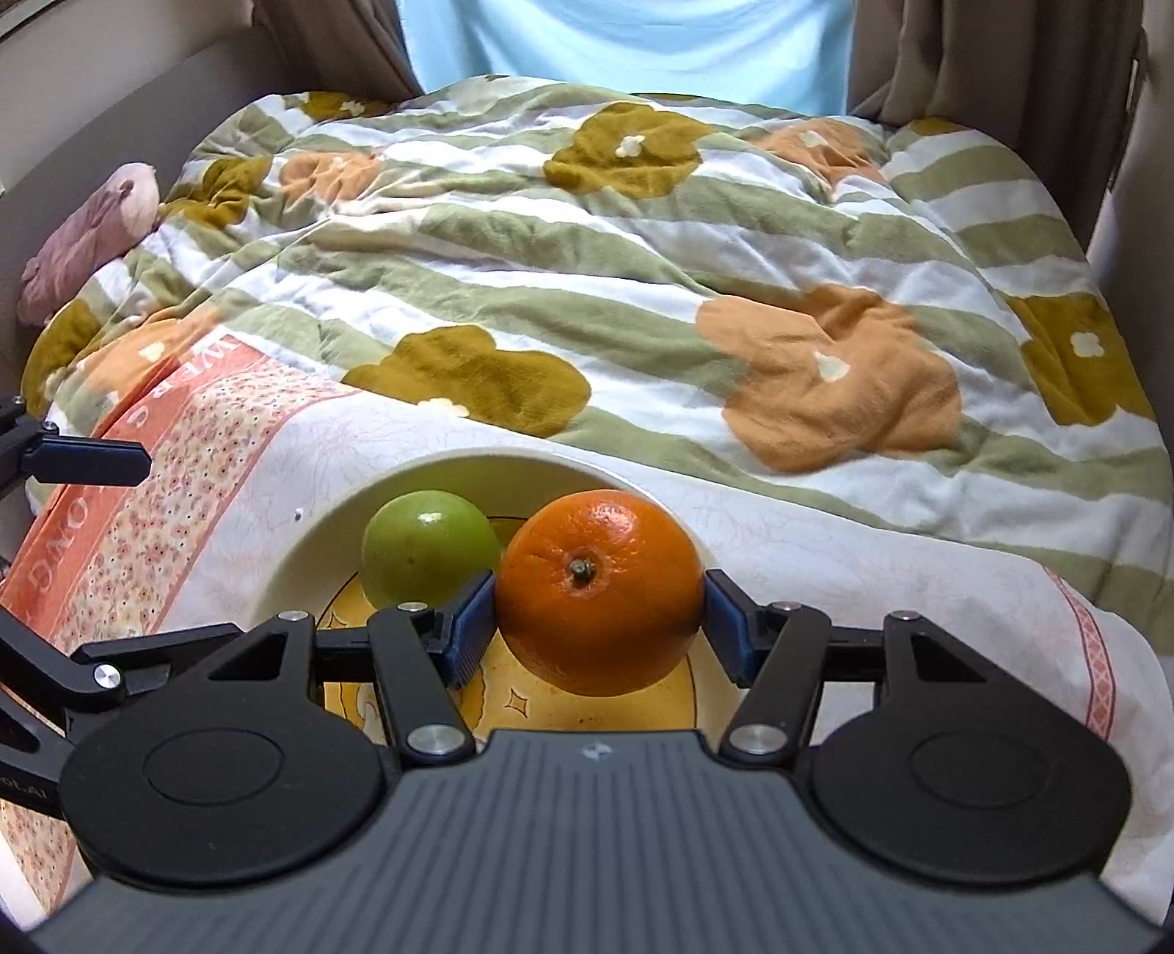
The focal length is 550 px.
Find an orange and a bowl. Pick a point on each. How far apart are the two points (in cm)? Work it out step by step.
Orange: pixel (599, 591), depth ≈ 11.8 cm
Bowl: pixel (309, 544), depth ≈ 20.7 cm
Difference across the image ≈ 12.1 cm
Depth difference = 20.7 - 11.8 = 8.9 cm
Straight-line distance = √(difference across the image² + depth difference²) = √(12.1² + 8.9²) = 15.0 cm
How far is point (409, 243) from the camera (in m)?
0.707
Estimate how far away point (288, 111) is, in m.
0.991
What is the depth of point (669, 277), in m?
0.607
